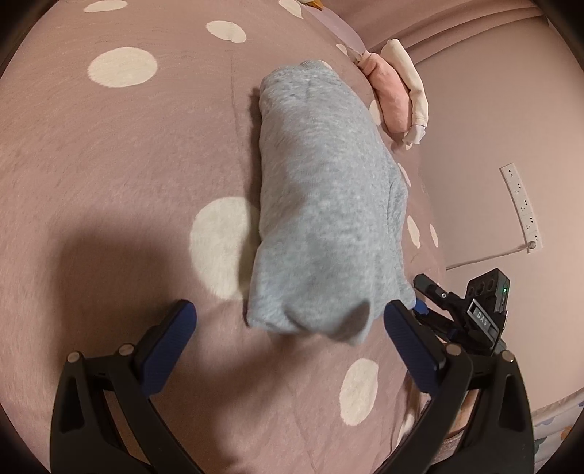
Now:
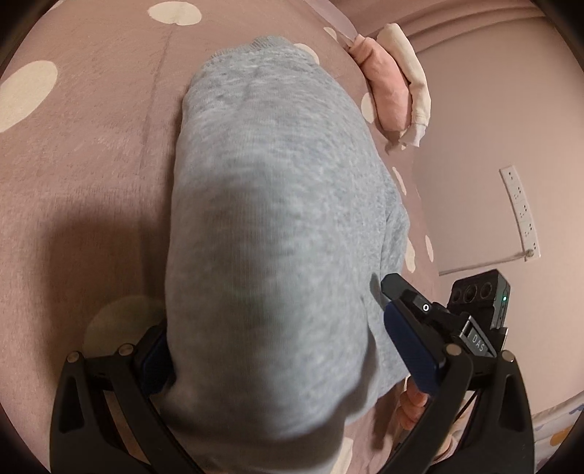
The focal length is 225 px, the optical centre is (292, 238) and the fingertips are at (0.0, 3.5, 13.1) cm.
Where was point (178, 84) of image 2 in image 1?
[247, 86]
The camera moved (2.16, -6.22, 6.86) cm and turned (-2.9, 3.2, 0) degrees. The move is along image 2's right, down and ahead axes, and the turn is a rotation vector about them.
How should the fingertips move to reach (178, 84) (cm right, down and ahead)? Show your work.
Match in image 1: (247, 86)
Lens distortion: too large to triangulate
Depth by eye ≈ 11.9 cm
Right of the camera ≈ -8.3 cm
Down from the camera ≈ -11.3 cm
From the fingertips = (right, down, depth) - fingertips = (-8.3, -11.3, 11.9) - (0.0, 3.5, 13.1) = (-8.3, -14.8, -1.2) cm
Between the fingers? no
